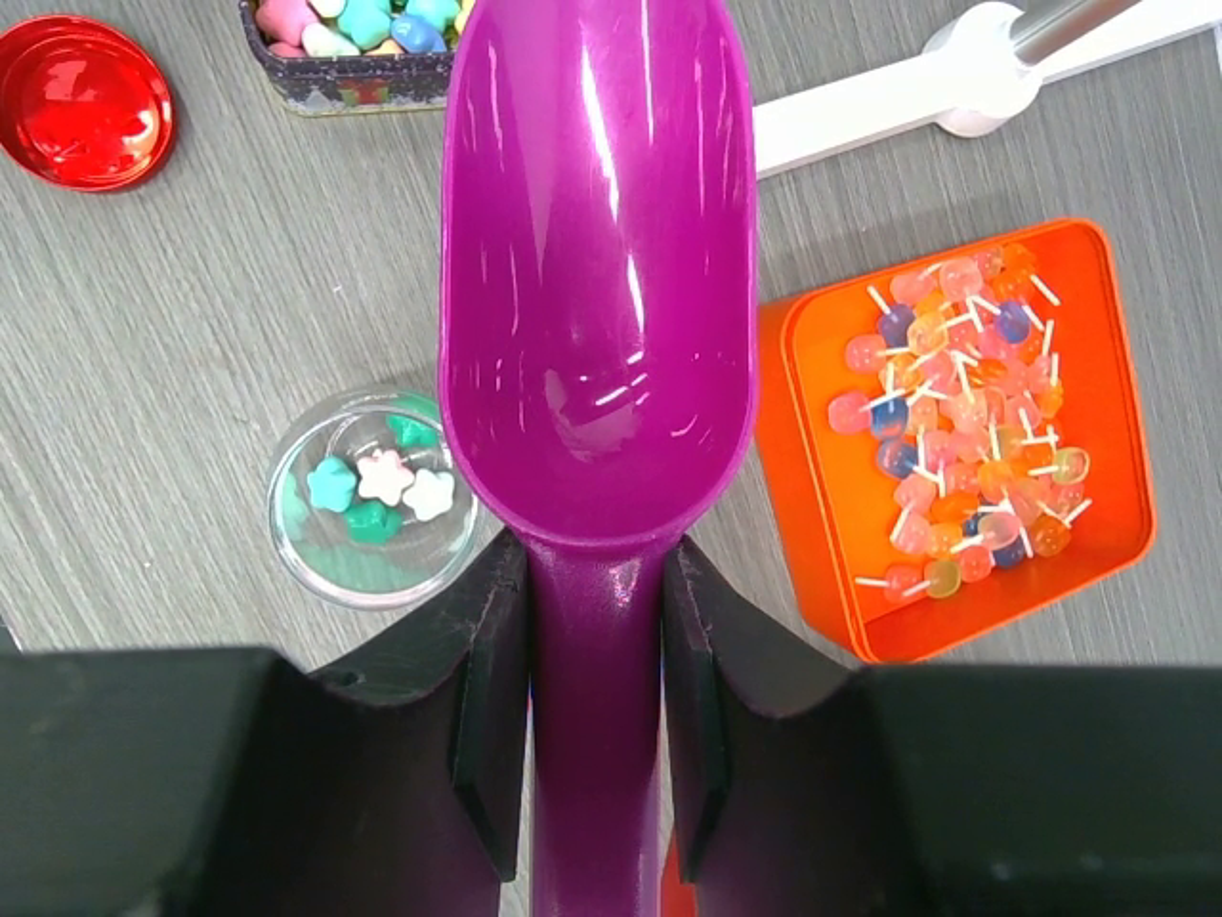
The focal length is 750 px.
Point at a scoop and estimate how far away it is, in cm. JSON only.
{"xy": [600, 190], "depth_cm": 14.5}
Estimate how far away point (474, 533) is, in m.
0.353
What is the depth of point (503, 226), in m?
0.143
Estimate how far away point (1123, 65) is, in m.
0.428
